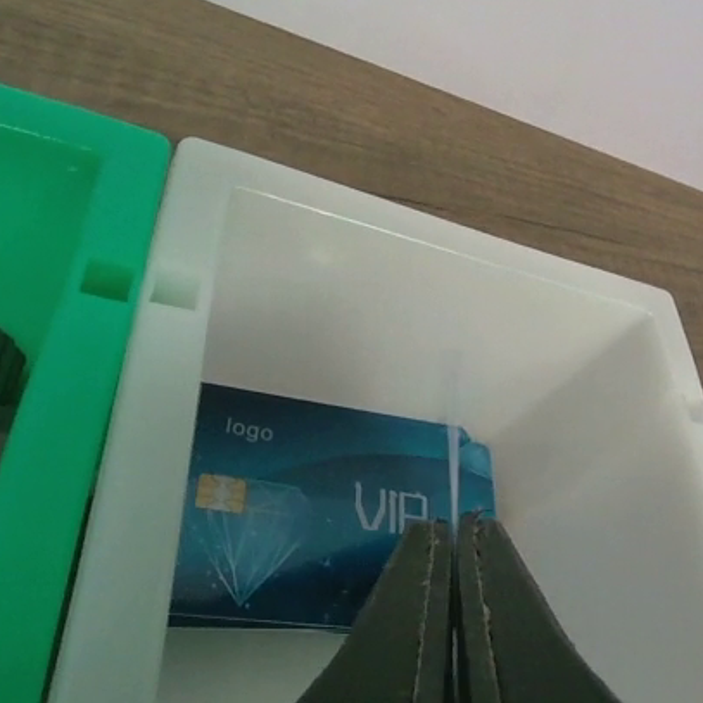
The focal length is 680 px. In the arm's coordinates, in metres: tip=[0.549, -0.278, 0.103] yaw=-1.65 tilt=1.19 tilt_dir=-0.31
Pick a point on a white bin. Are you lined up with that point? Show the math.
White bin: pixel (296, 284)
Spot straight below the gripper: (276, 673)
Error right in the image ≈ -0.023 m, ignoring height (the point only appears right of the landing spot because of the viewpoint)
Error up in the image ≈ 0.062 m
Image right, in the arm's axes = (cos(yaw), sin(yaw)) = (cos(-1.65), sin(-1.65)) = (-0.079, -0.997)
Image up, in the arm's axes = (-sin(yaw), cos(yaw)) = (0.997, -0.079)
Move = error right × image right + error up × image up = -0.023 × (-0.079, -0.997) + 0.062 × (0.997, -0.079) = (0.064, 0.018) m
Target = tip + move = (0.549, -0.278) + (0.064, 0.018) = (0.613, -0.260) m
Distance to move = √(0.064² + 0.018²) = 0.066 m
Lined up (within 0.02 m)? 0.066 ≥ 0.02, so no
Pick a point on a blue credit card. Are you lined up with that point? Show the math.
Blue credit card: pixel (303, 489)
Spot straight below the gripper: (276, 673)
Error right in the image ≈ -0.003 m
Error up in the image ≈ 0.039 m
Image right, in the arm's axes = (cos(yaw), sin(yaw)) = (cos(-1.65), sin(-1.65)) = (-0.079, -0.997)
Image up, in the arm's axes = (-sin(yaw), cos(yaw)) = (0.997, -0.079)
Move = error right × image right + error up × image up = -0.003 × (-0.079, -0.997) + 0.039 × (0.997, -0.079) = (0.039, 0.000) m
Target = tip + move = (0.549, -0.278) + (0.039, 0.000) = (0.588, -0.278) m
Distance to move = √(0.039² + 0.000²) = 0.039 m
Lined up (within 0.02 m)? 0.039 ≥ 0.02, so no
